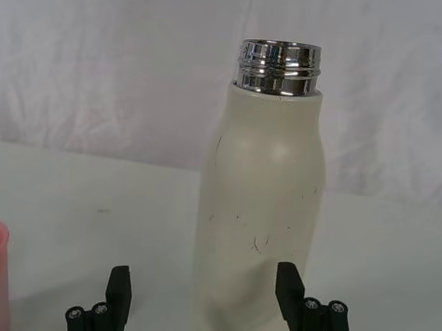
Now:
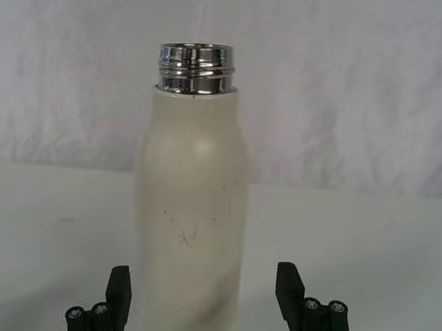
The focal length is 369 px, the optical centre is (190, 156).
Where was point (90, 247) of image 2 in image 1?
[127, 241]
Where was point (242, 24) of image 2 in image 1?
[288, 21]
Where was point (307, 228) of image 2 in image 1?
[346, 236]
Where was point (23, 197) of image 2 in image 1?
[58, 185]
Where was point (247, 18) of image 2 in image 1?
[294, 15]
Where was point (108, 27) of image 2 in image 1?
[150, 18]
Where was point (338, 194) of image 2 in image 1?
[377, 202]
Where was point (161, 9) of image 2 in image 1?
[205, 2]
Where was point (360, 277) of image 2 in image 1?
[405, 291]
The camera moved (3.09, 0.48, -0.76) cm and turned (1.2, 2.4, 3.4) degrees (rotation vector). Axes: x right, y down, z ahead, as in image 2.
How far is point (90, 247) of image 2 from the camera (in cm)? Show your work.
Match in image 1: (127, 241)
Lens distortion: small
Corrected for the turn = (127, 241) rotated by (-1.2, -2.4, -3.4) degrees = (116, 254)
Parallax in x = 116 − 90 = 26 px
Pixels from centre = 116 − 190 = -74 px
Depth = (focal length × move right − pixels from centre × move ahead) / parallax = (369 × 3.09 − (-74) × (-0.76)) / 26 = (1140.21 − 56.24) / 26 = 1083.97 / 26 = 41.7 cm
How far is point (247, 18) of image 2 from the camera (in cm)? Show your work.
Match in image 1: (294, 15)
Lens distortion: small
Corrected for the turn = (294, 15) rotated by (-1.2, -2.4, -3.4) degrees = (269, 20)
Parallax in x = 269 − 247 = 22 px
Pixels from centre = 269 − 190 = 79 px
Depth = (focal length × move right − pixels from centre × move ahead) / parallax = (369 × 3.09 − 79 × (-0.76)) / 22 = (1140.21 − (-60.04)) / 22 = 1200.25 / 22 = 54.6 cm
